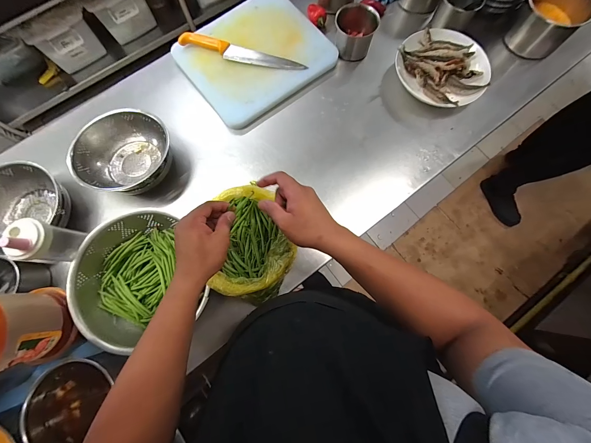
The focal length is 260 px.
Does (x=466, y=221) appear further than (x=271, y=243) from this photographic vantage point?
Yes

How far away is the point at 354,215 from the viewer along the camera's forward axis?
2.217ft

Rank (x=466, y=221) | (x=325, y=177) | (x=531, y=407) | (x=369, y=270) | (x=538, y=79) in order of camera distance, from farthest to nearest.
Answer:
(x=466, y=221), (x=538, y=79), (x=325, y=177), (x=369, y=270), (x=531, y=407)

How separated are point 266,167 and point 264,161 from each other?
2.0 centimetres

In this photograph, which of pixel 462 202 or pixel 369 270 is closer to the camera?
pixel 369 270

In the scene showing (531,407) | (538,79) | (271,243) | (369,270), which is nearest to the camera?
(531,407)

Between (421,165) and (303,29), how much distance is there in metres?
0.52

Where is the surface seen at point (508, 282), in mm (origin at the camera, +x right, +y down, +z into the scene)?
(1144, 325, 1408)

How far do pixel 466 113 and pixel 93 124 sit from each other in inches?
38.55

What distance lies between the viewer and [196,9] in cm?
169.1

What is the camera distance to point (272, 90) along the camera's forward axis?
0.73m

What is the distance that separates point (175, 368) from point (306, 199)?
0.29 meters

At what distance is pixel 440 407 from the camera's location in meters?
0.21

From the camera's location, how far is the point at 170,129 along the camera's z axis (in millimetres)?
747

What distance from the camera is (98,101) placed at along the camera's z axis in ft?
2.54

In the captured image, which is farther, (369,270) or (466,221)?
(466,221)

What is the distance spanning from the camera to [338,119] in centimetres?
74.7

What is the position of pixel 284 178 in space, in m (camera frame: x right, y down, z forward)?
(-0.017, -0.067, 0.415)

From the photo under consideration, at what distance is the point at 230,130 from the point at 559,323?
1.52m

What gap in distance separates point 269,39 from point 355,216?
22.69 inches

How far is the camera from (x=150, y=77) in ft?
2.53

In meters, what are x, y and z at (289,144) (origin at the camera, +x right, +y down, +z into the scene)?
(-0.018, -0.209, 0.717)

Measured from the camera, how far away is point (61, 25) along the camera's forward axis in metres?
1.40
